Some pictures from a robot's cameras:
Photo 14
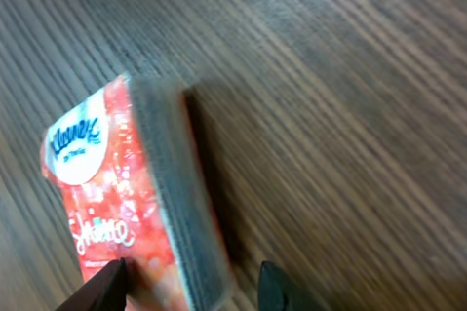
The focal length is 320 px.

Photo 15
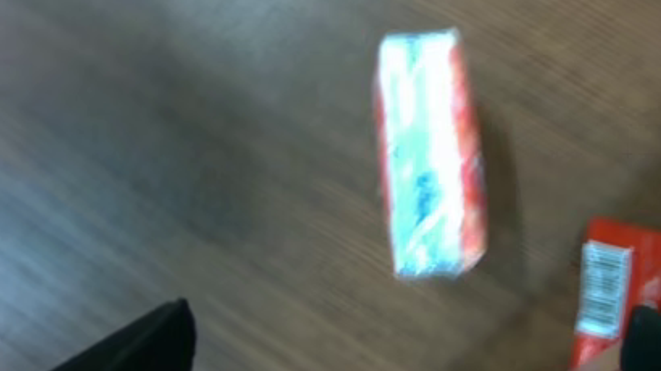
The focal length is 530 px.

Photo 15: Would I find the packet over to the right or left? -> Right.
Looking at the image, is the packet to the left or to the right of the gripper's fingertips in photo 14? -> Left.
